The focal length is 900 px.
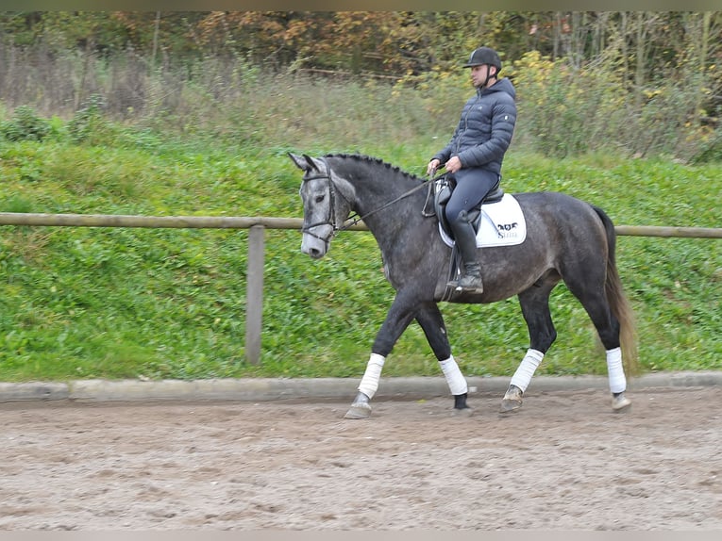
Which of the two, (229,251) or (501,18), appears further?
(501,18)

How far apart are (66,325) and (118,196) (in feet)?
8.21

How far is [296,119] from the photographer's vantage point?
14.3 meters

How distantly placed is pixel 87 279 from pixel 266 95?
6289mm

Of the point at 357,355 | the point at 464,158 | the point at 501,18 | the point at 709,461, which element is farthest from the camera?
the point at 501,18

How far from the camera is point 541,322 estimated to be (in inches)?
315

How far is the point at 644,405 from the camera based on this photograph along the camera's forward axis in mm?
8025

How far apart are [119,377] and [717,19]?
1292cm

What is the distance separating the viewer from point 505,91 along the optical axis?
7.41 metres

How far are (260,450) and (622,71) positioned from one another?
39.3ft

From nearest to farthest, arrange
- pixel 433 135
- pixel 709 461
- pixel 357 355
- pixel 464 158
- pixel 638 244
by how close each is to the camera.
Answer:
pixel 709 461 < pixel 464 158 < pixel 357 355 < pixel 638 244 < pixel 433 135

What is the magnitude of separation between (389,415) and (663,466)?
7.99ft

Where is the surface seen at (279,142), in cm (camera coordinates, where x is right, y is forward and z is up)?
(-122, 1356, 192)

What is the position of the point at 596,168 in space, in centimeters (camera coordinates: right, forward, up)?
(344, 1322, 150)

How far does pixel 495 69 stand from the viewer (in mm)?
7391

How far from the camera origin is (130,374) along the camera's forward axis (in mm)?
8100

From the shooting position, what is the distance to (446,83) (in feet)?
51.5

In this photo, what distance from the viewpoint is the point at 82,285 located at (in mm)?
9069

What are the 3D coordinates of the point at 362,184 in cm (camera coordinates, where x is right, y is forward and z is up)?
(2, 753, 72)

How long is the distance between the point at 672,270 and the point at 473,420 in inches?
171

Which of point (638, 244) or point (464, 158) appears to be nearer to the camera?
point (464, 158)

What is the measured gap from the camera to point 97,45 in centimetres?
2045

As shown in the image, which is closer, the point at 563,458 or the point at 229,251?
the point at 563,458
